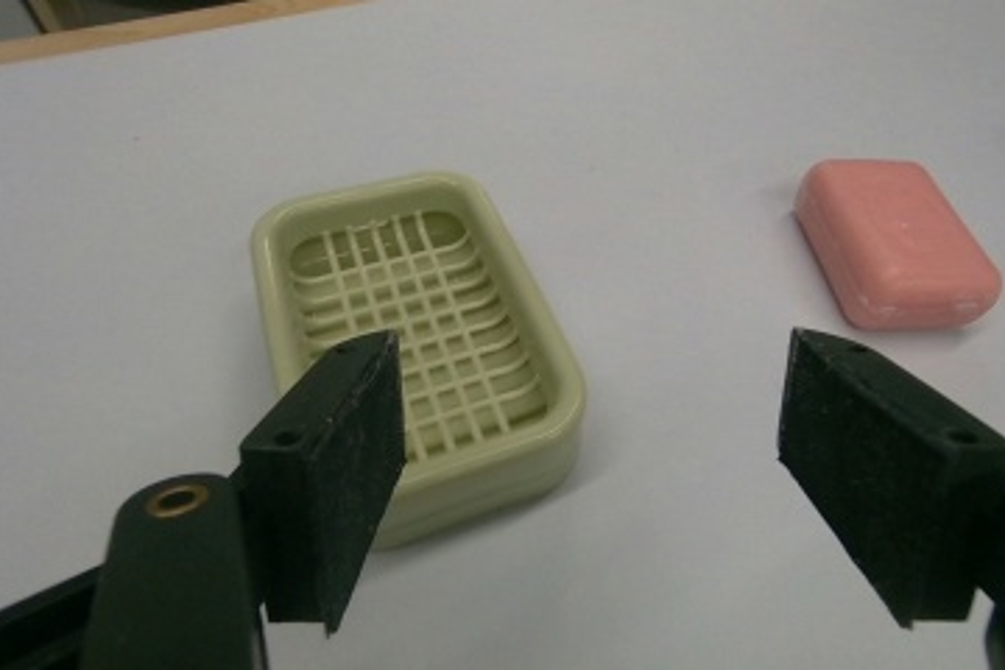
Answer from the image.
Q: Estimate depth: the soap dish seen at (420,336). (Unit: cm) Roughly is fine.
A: Around 21 centimeters
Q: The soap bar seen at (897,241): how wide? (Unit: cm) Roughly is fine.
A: Around 6 centimeters
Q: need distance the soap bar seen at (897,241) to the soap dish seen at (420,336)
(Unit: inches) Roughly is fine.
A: Around 7 inches
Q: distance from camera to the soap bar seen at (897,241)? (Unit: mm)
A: Around 230 millimeters
